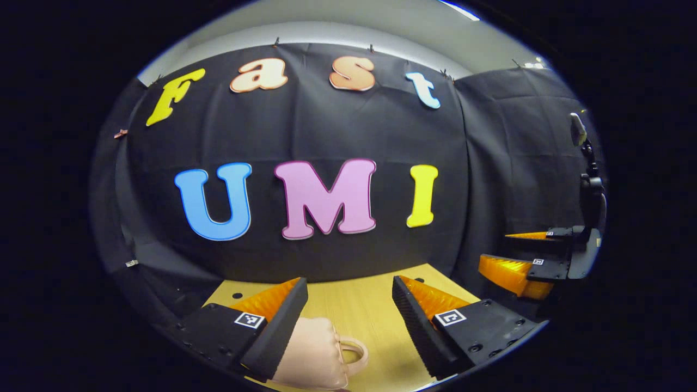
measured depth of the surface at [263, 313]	7.1 cm
